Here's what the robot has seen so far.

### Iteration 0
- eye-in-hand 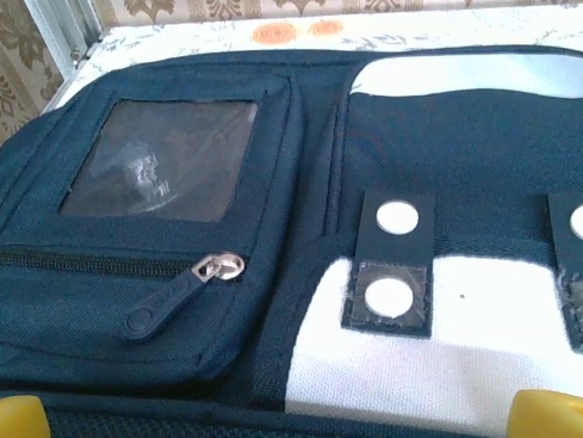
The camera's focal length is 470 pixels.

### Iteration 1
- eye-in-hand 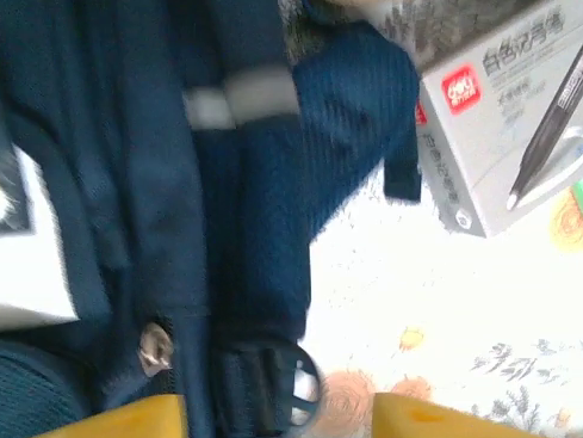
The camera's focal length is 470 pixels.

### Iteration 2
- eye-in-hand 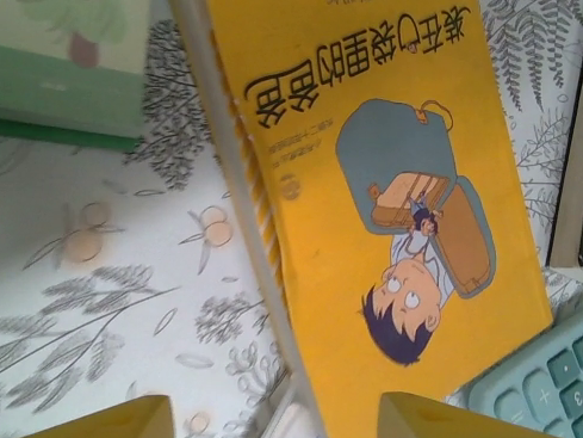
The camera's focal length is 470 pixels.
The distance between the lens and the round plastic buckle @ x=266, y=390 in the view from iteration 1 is 156 mm.
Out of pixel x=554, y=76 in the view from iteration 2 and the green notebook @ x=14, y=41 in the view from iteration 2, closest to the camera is the green notebook @ x=14, y=41 in the view from iteration 2.
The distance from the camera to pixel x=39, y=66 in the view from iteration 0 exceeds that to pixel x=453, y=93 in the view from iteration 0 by 210 mm.
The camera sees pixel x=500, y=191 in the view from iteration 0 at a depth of 162 mm.
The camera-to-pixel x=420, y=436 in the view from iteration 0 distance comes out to 111 mm.
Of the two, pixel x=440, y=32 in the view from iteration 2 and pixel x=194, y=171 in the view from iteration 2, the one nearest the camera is pixel x=194, y=171 in the view from iteration 2.
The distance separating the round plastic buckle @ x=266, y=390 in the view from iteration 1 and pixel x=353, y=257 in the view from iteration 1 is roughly 99 mm.
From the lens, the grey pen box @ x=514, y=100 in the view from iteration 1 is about 212 mm away.
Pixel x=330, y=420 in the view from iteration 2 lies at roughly 168 mm from the camera.
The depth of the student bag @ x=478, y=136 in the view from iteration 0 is 183 mm.
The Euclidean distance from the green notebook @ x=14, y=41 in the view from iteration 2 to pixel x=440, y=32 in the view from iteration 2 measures 168 mm.
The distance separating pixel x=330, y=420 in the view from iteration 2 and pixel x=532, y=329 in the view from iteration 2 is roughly 122 mm.
